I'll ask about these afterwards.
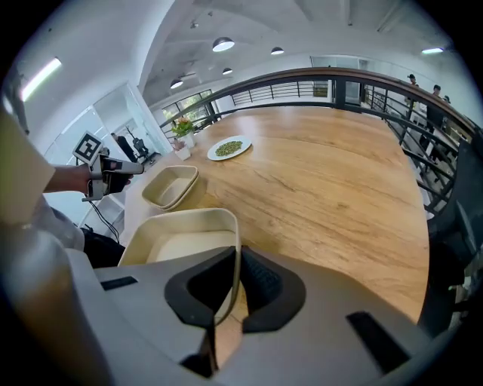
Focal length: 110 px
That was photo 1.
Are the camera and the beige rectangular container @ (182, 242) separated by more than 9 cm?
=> Yes.
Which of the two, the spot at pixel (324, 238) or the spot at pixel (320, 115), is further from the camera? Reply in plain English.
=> Of the spot at pixel (324, 238) and the spot at pixel (320, 115), the more remote from the camera is the spot at pixel (320, 115).
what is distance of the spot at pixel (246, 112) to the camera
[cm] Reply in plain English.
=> The spot at pixel (246, 112) appears at a camera distance of 73.2 cm.
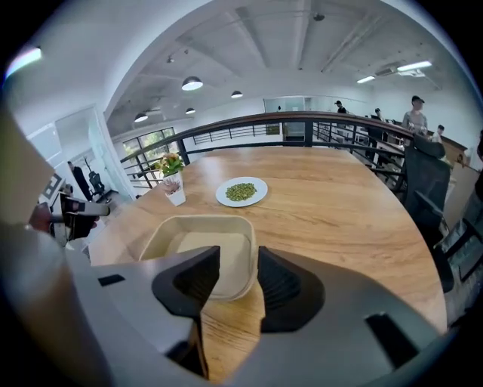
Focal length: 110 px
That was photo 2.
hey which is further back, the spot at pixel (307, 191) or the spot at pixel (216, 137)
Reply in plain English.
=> Checking the spot at pixel (307, 191) against the spot at pixel (216, 137), the farther from the camera turns out to be the spot at pixel (216, 137).
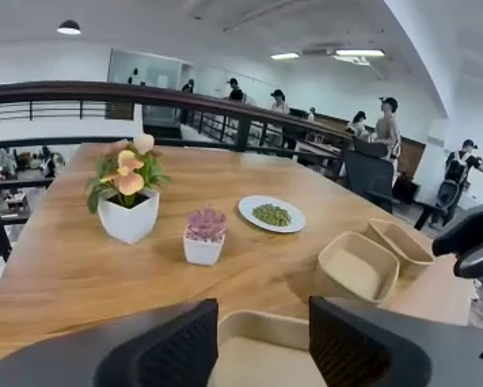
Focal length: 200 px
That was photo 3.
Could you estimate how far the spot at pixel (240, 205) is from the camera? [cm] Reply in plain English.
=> The distance from the camera to the spot at pixel (240, 205) is 45.3 cm.
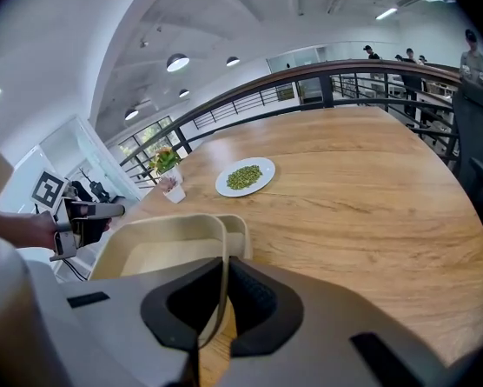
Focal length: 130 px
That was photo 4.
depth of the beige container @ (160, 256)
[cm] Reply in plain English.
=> The estimated depth of the beige container @ (160, 256) from the camera is 14.4 cm.
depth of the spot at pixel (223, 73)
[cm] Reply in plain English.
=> From the lens, the spot at pixel (223, 73) is about 446.4 cm away.
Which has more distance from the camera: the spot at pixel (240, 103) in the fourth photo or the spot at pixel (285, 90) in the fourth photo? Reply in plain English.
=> Of the spot at pixel (285, 90) in the fourth photo and the spot at pixel (240, 103) in the fourth photo, the one farther from the camera is the spot at pixel (240, 103) in the fourth photo.
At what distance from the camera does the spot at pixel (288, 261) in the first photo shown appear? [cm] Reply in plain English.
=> The depth of the spot at pixel (288, 261) in the first photo shown is 7.3 cm.
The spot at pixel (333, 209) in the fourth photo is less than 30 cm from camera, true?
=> Yes.
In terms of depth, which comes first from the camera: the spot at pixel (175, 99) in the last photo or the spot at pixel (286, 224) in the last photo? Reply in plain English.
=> Looking at the spot at pixel (175, 99) in the last photo and the spot at pixel (286, 224) in the last photo, what sits nearer the lens is the spot at pixel (286, 224) in the last photo.
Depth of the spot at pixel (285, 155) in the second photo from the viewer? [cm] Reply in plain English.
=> In camera coordinates, the spot at pixel (285, 155) in the second photo has a depth of 57.5 cm.
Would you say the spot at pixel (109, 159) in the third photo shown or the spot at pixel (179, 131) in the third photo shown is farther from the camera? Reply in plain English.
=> Of the spot at pixel (109, 159) in the third photo shown and the spot at pixel (179, 131) in the third photo shown, the one sitting further away is the spot at pixel (179, 131) in the third photo shown.
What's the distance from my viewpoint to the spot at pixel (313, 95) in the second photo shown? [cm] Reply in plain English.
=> The spot at pixel (313, 95) in the second photo shown sits 400.7 cm from the camera.
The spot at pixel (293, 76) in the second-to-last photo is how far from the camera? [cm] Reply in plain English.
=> In camera coordinates, the spot at pixel (293, 76) in the second-to-last photo has a depth of 560.9 cm.
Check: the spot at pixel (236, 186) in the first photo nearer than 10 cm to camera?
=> No.
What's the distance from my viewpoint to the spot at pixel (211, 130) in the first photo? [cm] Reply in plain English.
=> Along the camera's viewing axis, the spot at pixel (211, 130) in the first photo is 63.7 cm out.
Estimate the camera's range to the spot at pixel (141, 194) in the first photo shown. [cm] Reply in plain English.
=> The camera sees the spot at pixel (141, 194) in the first photo shown at a depth of 24.0 cm.
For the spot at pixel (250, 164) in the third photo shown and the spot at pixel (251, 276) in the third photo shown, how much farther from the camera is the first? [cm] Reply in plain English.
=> The camera's distance to the spot at pixel (250, 164) in the third photo shown is greater than its distance to the spot at pixel (251, 276) in the third photo shown by 55.0 cm.
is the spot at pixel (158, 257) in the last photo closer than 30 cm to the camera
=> Yes.
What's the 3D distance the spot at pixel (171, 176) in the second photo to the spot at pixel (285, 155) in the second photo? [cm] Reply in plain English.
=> The segment joining the spot at pixel (171, 176) in the second photo and the spot at pixel (285, 155) in the second photo has a length of 55.2 cm.
